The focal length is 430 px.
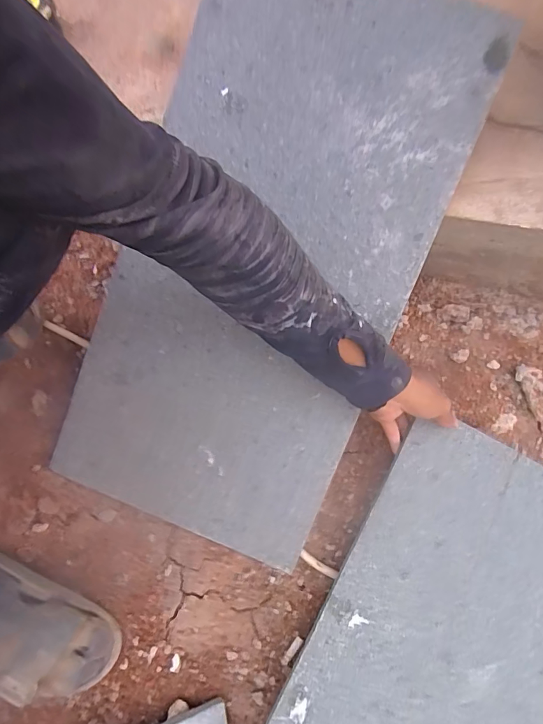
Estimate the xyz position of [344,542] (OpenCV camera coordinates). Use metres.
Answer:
(0.087, 0.212, 0.494)

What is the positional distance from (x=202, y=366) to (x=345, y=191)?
0.767ft

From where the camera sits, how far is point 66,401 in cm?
55.2

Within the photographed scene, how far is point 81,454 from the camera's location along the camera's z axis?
0.500m

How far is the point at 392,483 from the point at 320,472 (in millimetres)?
80

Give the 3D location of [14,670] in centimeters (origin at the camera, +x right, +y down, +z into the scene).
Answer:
(-24.8, 30.1, 43.3)

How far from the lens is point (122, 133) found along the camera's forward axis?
23.7cm

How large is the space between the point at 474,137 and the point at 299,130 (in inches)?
6.58

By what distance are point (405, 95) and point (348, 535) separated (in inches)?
18.44

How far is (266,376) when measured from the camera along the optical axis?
1.515ft

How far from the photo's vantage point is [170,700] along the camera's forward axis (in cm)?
45.8

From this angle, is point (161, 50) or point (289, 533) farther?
point (161, 50)

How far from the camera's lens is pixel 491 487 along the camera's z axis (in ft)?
1.510

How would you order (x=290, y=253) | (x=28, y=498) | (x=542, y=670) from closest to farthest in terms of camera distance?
(x=290, y=253) → (x=542, y=670) → (x=28, y=498)

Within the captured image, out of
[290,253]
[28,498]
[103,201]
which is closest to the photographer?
[103,201]

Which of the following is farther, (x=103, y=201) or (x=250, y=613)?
(x=250, y=613)

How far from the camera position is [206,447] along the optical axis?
0.479 meters

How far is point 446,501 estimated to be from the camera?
0.456 meters

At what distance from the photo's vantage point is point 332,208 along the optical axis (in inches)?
17.01

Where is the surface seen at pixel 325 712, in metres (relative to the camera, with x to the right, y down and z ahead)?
(0.052, 0.336, 0.401)

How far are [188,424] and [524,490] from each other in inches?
15.06

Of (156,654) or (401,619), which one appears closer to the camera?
(401,619)

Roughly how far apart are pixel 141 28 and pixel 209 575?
64.5 cm
